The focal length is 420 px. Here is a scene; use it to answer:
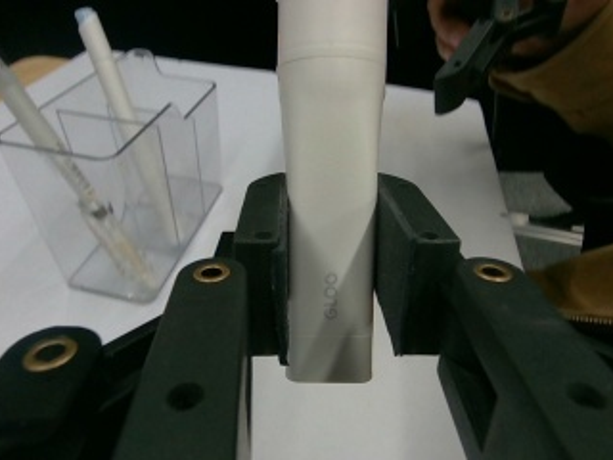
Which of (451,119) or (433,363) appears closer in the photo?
(433,363)

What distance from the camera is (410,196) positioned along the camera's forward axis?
90 mm

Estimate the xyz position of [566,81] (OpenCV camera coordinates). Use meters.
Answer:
(0.181, -0.104, 0.290)

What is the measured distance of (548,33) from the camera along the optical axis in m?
0.20

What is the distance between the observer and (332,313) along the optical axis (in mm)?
93

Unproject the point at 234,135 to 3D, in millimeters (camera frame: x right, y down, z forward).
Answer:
(-70, -92, 404)

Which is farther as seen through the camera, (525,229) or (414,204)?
(525,229)

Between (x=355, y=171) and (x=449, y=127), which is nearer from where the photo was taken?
(x=355, y=171)

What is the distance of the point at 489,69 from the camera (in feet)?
0.63

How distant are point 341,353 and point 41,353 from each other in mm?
61

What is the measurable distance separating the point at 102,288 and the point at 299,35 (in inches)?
8.67

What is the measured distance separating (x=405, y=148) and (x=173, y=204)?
241 mm

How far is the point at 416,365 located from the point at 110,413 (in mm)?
197

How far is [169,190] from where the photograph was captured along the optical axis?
0.24 metres

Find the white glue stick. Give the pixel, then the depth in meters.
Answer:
[330, 192], 0.085 meters

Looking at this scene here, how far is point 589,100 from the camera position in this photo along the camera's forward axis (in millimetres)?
299

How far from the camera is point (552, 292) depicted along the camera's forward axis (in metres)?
0.32

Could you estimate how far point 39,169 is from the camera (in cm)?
19.2
